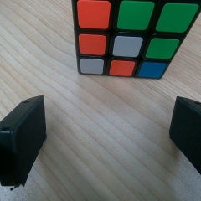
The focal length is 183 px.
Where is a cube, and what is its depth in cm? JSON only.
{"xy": [135, 38], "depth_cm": 9.1}
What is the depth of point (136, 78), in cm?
12.1
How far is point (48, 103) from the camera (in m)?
0.113
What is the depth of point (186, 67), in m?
0.126
